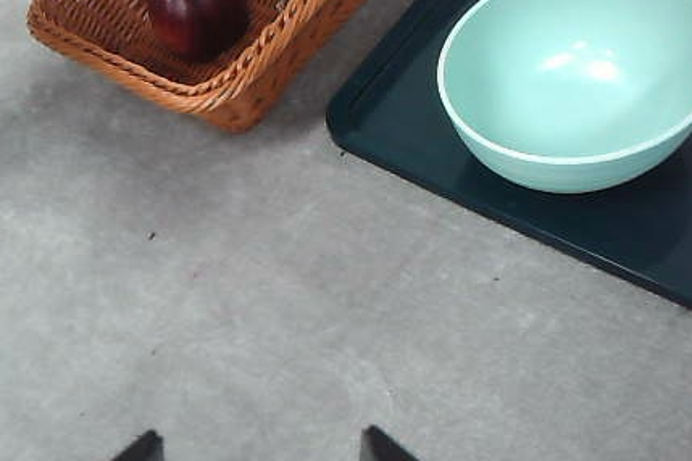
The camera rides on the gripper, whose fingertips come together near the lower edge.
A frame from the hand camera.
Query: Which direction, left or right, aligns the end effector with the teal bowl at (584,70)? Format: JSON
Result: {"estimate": "right"}
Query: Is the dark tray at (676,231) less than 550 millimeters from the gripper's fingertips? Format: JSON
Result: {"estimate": true}
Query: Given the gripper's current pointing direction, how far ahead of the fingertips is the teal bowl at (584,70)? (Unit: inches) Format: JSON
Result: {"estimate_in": 11.5}
